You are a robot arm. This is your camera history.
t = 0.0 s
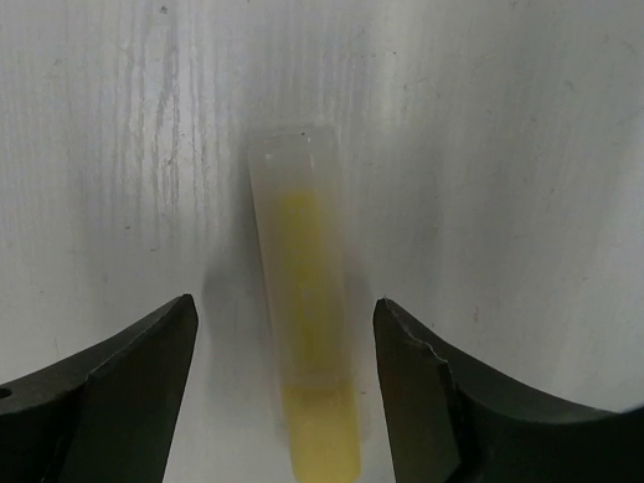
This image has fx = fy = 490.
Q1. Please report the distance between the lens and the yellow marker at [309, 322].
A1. approx. 14.5 centimeters

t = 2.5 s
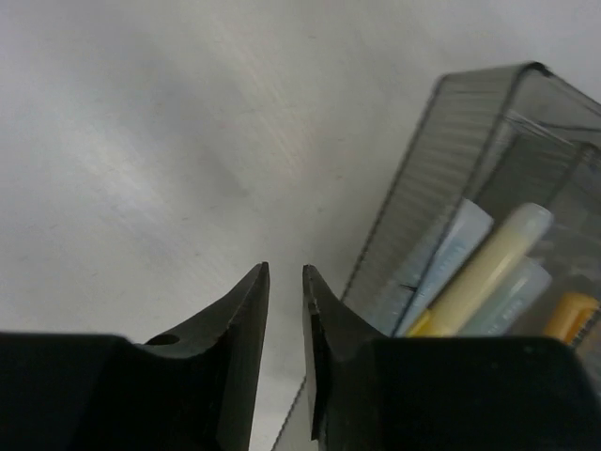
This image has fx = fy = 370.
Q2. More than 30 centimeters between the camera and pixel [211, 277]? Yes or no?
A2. no

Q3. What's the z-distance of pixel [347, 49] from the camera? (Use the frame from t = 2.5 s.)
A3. approx. 20.1 centimeters

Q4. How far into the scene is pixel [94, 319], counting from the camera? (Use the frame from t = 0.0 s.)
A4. approx. 15.7 centimeters

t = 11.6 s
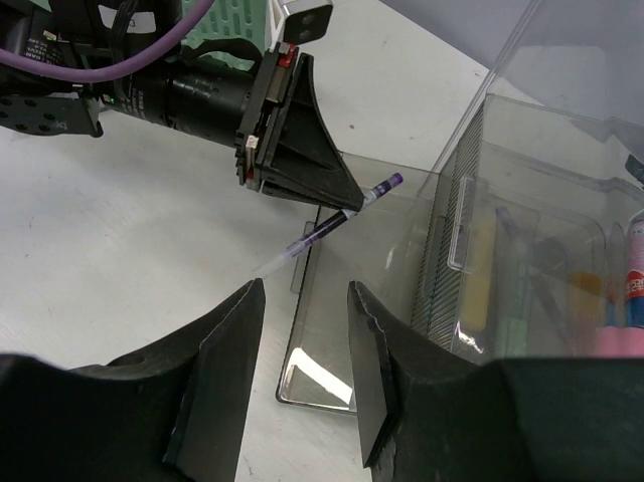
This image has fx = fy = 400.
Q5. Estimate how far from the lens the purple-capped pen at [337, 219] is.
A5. approx. 30.7 centimeters

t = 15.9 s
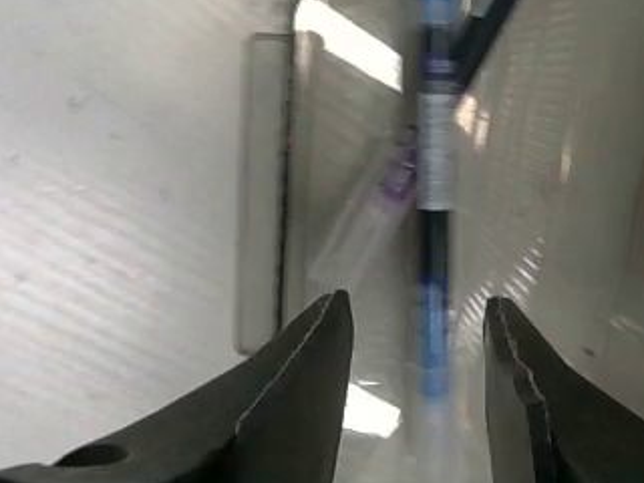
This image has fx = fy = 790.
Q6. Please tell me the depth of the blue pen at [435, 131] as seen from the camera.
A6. approx. 22.2 centimeters

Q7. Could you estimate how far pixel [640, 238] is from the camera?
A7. approx. 23.5 centimeters

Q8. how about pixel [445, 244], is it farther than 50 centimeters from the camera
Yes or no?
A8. no

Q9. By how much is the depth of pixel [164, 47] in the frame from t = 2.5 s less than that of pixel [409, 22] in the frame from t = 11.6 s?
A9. 38.6 centimeters

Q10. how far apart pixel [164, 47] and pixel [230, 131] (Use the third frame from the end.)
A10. approx. 5.0 centimeters

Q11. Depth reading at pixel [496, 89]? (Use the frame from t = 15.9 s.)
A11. approx. 22.2 centimeters

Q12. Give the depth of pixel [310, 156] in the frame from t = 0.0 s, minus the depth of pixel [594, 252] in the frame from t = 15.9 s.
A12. -9.5 centimeters

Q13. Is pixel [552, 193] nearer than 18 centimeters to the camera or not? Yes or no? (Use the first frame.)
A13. yes

